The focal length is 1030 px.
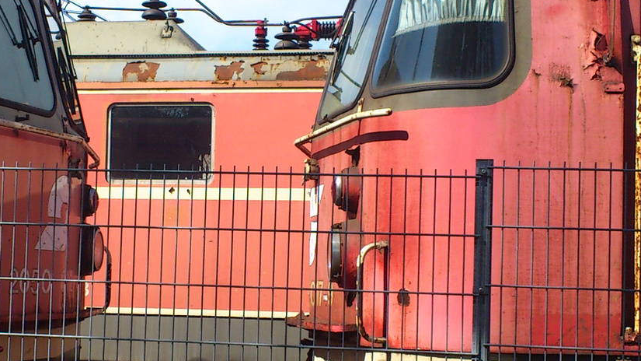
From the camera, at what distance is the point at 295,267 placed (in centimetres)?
801

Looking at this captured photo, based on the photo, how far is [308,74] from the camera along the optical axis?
840 centimetres

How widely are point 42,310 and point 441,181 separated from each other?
250 centimetres

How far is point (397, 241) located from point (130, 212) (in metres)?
4.07

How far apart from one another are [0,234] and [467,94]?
2072 millimetres

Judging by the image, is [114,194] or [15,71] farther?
[114,194]

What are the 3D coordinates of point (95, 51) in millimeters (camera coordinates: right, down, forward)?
(-2022, -1155, 9187)

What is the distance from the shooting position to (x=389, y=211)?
14.7 ft

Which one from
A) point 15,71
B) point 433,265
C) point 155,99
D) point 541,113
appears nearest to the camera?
point 433,265

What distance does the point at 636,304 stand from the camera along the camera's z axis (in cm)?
436

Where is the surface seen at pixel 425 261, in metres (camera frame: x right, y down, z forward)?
(0.45, 0.35, 4.51)

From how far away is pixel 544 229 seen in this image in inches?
154

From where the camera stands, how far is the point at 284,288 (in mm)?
3755

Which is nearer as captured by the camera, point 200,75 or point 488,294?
point 488,294

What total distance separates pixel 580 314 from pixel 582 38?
3.82 feet

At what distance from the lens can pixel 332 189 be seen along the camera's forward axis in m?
4.80

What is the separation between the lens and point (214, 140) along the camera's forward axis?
825cm

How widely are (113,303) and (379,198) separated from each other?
3.64 meters

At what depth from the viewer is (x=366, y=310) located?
4.82 metres

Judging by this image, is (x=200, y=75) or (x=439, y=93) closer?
(x=439, y=93)

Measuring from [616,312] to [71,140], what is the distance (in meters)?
3.30

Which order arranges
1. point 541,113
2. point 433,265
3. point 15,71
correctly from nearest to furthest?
point 433,265 < point 541,113 < point 15,71

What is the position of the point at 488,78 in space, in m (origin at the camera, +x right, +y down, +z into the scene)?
(0.70, -0.42, 4.50)
